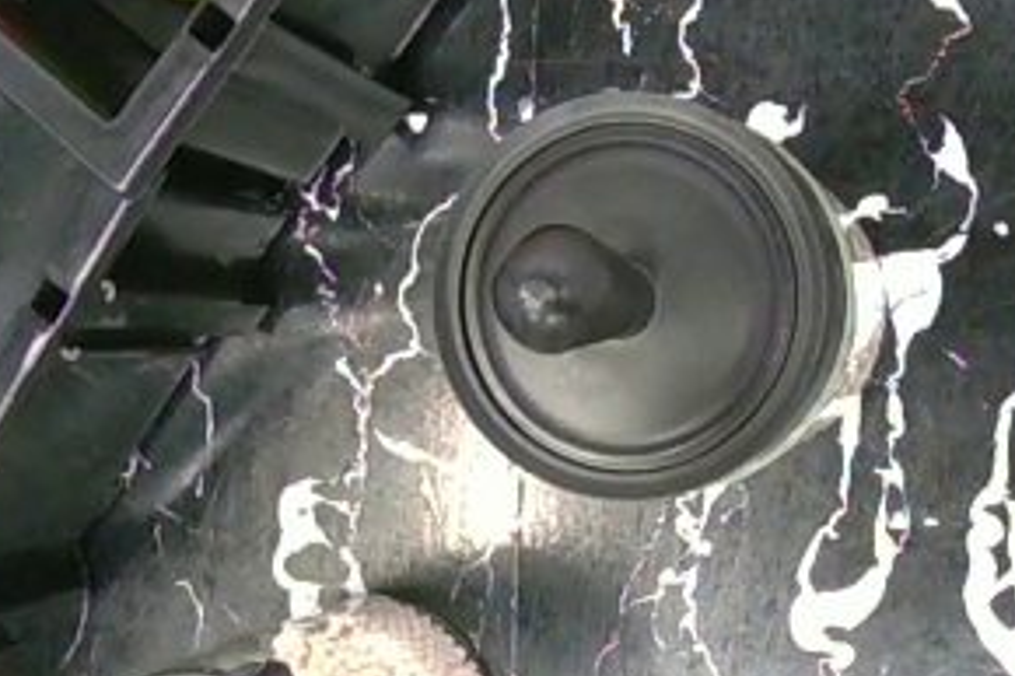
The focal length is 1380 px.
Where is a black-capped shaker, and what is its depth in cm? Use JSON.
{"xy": [649, 288], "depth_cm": 19.9}
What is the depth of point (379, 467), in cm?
33.5
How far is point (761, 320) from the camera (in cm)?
20.2
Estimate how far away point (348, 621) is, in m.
0.32
